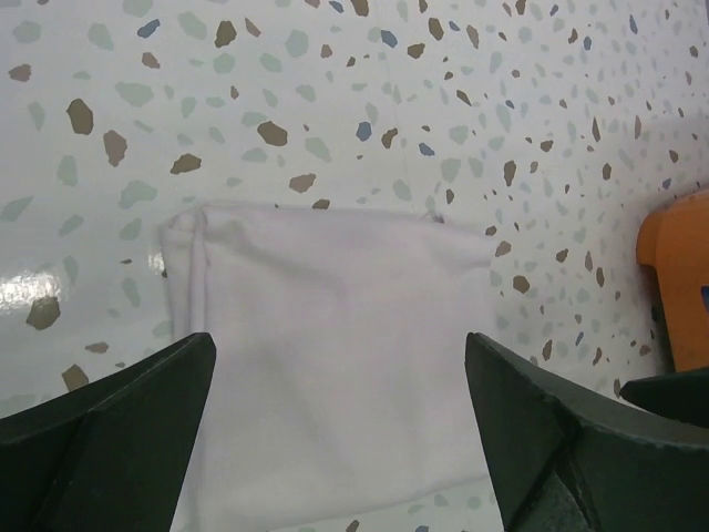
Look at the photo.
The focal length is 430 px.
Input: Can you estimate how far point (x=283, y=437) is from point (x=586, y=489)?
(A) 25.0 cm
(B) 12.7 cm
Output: A
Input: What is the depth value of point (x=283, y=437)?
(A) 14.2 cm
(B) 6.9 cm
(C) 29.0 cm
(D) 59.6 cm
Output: C
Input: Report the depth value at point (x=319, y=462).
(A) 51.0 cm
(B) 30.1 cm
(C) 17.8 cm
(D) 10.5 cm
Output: B
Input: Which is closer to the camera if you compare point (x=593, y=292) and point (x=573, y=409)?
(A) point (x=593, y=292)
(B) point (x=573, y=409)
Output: B
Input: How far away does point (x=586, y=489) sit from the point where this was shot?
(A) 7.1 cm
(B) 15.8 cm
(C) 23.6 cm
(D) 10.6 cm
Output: A
